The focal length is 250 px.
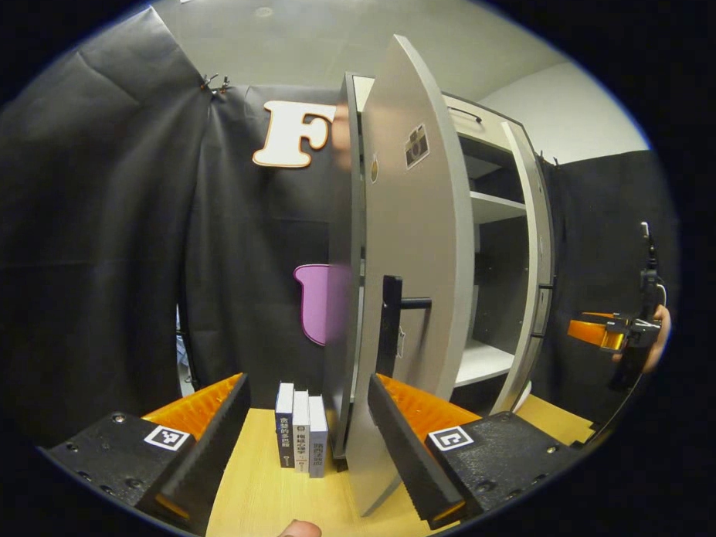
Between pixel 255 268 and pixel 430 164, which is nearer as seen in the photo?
pixel 430 164

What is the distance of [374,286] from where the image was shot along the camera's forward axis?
0.341m

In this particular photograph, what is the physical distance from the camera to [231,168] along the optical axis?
2.084 feet

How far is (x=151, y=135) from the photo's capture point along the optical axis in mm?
333

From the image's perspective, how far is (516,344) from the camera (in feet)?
1.906

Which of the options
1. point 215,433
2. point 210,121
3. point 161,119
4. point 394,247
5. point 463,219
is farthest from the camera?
point 210,121

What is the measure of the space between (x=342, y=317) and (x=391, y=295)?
29.3 cm

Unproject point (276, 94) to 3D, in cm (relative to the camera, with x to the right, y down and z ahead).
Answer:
(-25.0, -71.0, 63.8)

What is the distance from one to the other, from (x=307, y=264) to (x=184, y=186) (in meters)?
0.455

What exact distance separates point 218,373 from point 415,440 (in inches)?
30.79

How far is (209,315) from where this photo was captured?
2.024 ft

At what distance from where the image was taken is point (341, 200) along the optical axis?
0.488 m

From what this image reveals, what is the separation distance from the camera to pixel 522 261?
596mm

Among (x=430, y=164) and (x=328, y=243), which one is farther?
(x=328, y=243)

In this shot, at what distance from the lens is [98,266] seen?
0.252m

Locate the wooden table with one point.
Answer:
(273,491)

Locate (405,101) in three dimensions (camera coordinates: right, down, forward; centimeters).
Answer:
(6.1, -19.7, 20.2)

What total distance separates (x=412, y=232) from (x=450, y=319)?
103 mm
